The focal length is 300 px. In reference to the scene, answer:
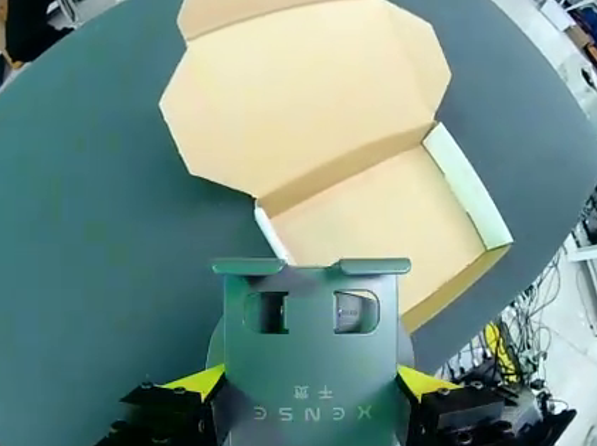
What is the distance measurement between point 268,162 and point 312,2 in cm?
14.9

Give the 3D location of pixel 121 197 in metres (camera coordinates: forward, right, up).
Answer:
(0.257, -0.173, 0.029)

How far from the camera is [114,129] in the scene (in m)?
0.274

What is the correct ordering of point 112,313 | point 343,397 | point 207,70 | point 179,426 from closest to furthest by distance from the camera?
point 179,426
point 343,397
point 207,70
point 112,313

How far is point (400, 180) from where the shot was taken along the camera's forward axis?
280 mm

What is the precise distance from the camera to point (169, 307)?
0.777ft

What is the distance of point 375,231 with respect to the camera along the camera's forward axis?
265 millimetres

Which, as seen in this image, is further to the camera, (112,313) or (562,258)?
(562,258)

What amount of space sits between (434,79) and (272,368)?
28.5 centimetres

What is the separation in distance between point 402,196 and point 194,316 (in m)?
0.220

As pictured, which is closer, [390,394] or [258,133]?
[390,394]

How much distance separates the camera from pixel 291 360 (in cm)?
8.4

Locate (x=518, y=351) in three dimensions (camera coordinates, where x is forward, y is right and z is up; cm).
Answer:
(98.3, 98.8, -55.1)

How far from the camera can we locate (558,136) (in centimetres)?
33.5

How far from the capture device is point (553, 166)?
0.317 metres

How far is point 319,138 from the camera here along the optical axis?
0.227 m

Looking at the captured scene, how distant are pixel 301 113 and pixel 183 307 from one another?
186 mm

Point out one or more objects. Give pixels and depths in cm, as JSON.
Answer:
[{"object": "metal phone stand", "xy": [308, 351], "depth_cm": 8.4}]
